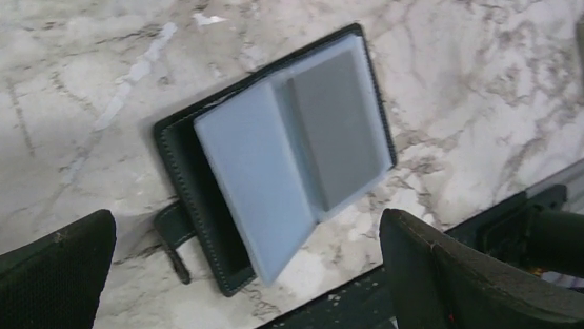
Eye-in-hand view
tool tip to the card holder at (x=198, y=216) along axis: 44mm.
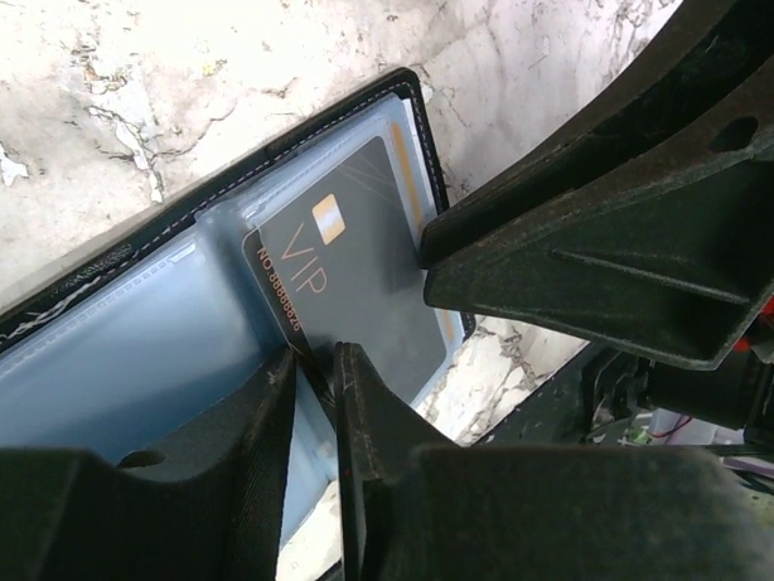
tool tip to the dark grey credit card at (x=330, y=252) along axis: 20mm.
